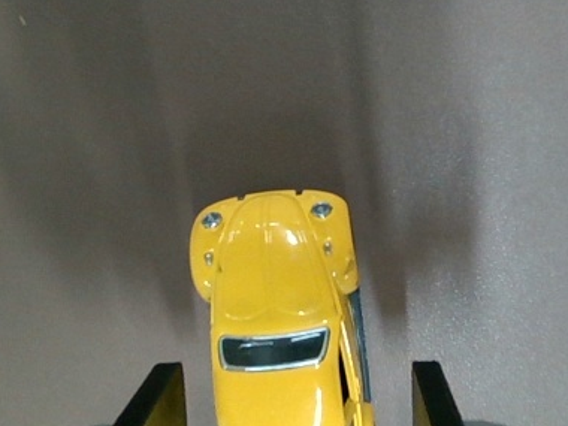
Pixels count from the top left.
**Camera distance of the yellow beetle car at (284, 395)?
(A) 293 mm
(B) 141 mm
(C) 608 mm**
(B) 141 mm

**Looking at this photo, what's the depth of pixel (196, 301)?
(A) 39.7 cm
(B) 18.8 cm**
(B) 18.8 cm

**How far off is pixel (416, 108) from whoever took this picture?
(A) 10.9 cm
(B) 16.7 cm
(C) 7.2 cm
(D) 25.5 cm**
(B) 16.7 cm

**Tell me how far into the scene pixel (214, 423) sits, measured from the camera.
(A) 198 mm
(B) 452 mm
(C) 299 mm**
(A) 198 mm

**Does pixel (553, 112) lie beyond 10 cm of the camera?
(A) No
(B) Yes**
(B) Yes

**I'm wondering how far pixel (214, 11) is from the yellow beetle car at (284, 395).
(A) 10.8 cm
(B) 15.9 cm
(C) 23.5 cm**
(A) 10.8 cm

